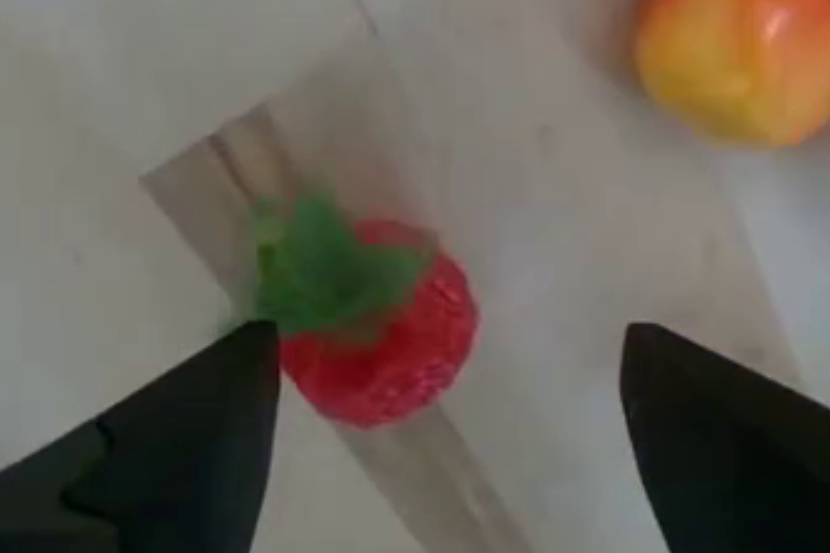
### Splitting the image with a vertical line between the pale orange-red fruit at pixel (x=747, y=45) and the red strawberry at pixel (x=366, y=299), is the pale orange-red fruit at pixel (x=747, y=45) in the right or left part?
right

### Which of the red strawberry at pixel (x=366, y=299) or the pale orange-red fruit at pixel (x=747, y=45) sits with a smaller gap to the image's lower border?
the red strawberry

### If a tracker's offset is estimated x minus true x (rightward positive), and it put the estimate on the red strawberry at pixel (x=366, y=299) when the truth was the pale orange-red fruit at pixel (x=747, y=45), is the offset positive or negative?
negative

### Working up from the photo's lower edge, would the red strawberry at pixel (x=366, y=299) be met later than the pale orange-red fruit at pixel (x=747, y=45)?
no

